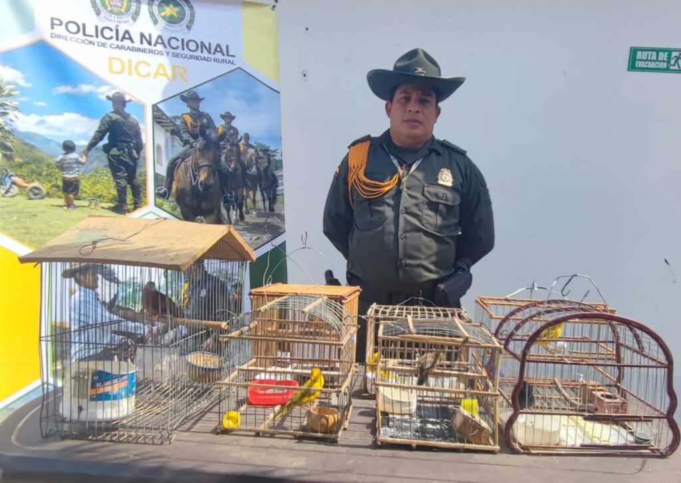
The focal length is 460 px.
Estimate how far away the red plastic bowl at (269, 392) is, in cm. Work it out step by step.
Endpoints: (247, 392), (296, 392)
Actual span ≈ 17.2 cm
Apparent span = 296 - 247 = 49 px
Distance = focal length * actual span / apparent span = 460 * 17.2 / 49 = 161.5 cm
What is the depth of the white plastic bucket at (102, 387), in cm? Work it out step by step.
Endpoints: (62, 392), (136, 392)
Actual span ≈ 22.1 cm
Apparent span = 136 - 62 = 74 px
Distance = focal length * actual span / apparent span = 460 * 22.1 / 74 = 137.4 cm
